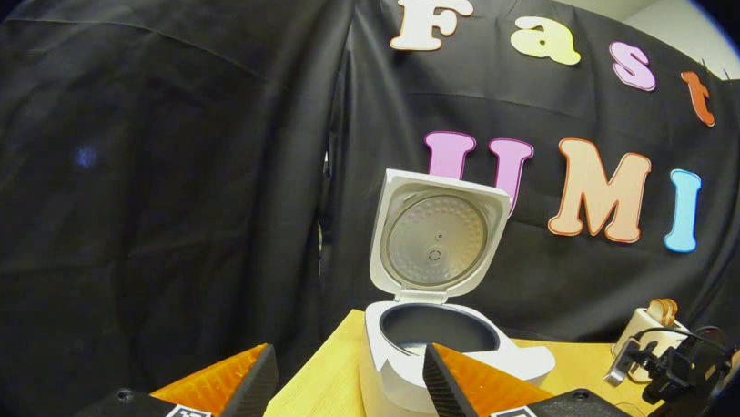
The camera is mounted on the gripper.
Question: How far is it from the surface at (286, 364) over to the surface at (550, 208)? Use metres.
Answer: 0.944

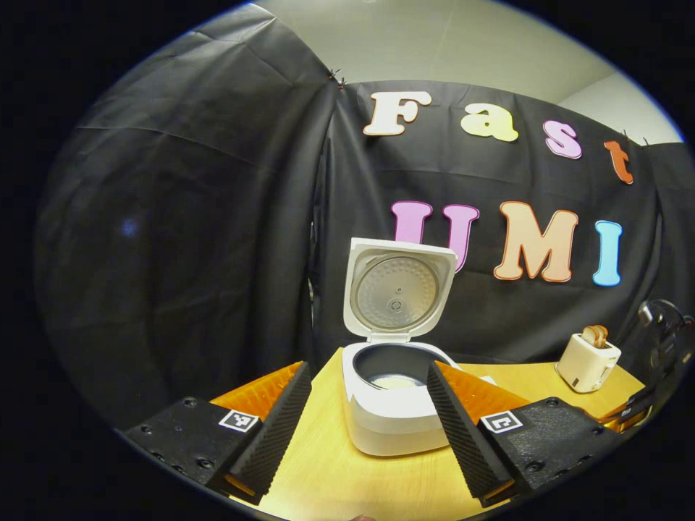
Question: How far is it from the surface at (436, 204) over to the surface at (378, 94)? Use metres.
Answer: 0.676

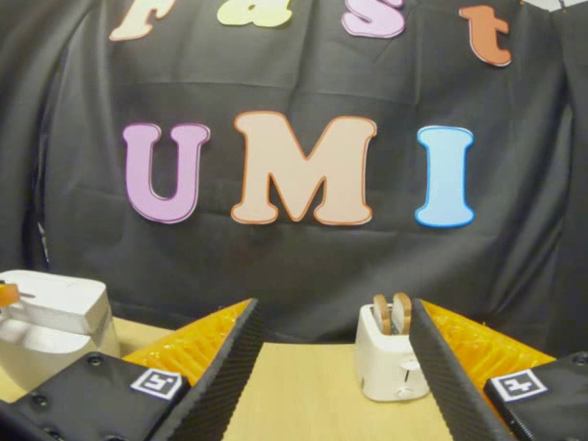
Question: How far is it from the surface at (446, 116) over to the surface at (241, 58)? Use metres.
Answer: 0.575

